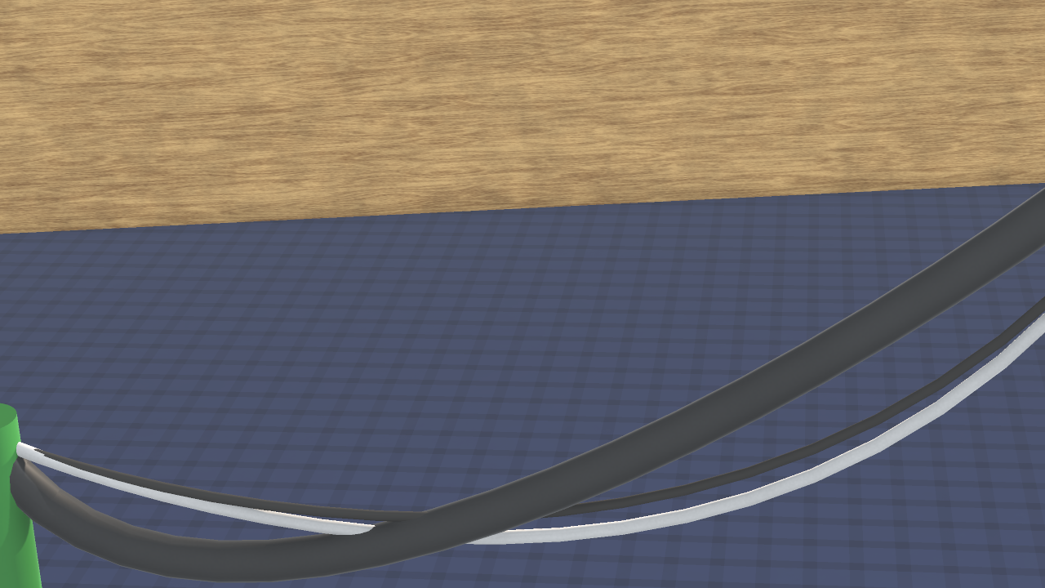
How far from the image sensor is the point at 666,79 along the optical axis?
3.627m

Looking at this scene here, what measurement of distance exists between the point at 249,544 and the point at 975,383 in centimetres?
21.3

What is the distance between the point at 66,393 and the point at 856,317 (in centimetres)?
260.0

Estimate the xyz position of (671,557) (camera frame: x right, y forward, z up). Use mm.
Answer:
(181, 2525, -320)

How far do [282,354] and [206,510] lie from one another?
255.8cm

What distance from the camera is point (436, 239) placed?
3.576 m

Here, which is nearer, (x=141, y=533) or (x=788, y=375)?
(x=788, y=375)

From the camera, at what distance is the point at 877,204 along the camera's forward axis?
3.653m

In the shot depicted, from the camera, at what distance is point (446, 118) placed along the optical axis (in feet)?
11.938

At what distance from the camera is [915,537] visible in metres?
2.546

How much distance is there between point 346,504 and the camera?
268.5cm

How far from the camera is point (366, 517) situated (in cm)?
59.7

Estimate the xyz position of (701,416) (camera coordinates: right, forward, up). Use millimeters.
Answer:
(49, 571, -34)

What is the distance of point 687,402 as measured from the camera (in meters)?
2.931

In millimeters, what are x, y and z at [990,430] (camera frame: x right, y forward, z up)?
(634, 2810, -185)

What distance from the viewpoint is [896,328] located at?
1.817ft

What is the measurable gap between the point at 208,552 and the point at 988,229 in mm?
240

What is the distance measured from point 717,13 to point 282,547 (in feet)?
10.046

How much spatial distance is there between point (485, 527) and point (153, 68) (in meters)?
3.094
